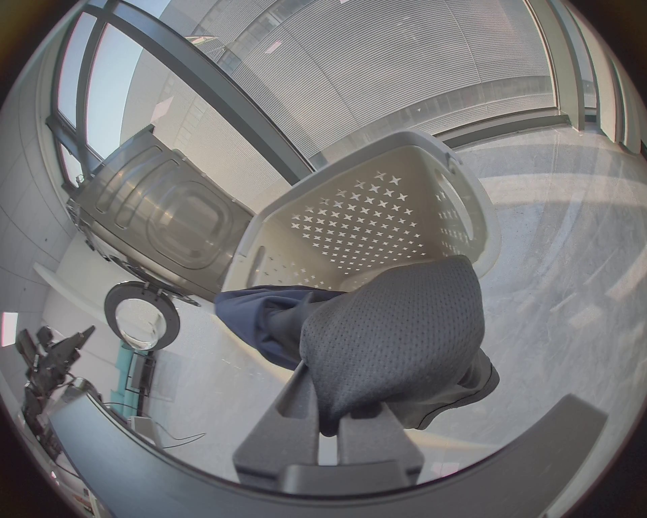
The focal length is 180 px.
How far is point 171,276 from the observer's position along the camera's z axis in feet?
1.364

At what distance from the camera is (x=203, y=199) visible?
1.747 ft

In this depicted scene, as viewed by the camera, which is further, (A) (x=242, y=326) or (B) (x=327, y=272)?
(B) (x=327, y=272)

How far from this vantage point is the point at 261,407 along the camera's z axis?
1.647 feet

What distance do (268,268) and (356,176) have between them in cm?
26.4

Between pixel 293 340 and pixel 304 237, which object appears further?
pixel 304 237

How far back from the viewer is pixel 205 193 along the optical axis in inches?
21.24

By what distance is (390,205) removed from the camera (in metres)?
0.323

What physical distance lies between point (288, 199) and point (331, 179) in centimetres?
10.1

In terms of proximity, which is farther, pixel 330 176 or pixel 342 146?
pixel 342 146

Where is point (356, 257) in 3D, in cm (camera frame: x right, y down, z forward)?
(9.0, -0.5, 48.6)

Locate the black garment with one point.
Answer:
[397, 329]

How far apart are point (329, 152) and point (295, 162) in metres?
0.184

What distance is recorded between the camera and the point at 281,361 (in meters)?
0.225

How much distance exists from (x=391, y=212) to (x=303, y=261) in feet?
0.823

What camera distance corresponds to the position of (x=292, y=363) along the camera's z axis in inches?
8.99

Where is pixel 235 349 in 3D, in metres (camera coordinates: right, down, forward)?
(-0.449, 0.456, 0.775)

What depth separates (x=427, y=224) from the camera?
0.323 metres
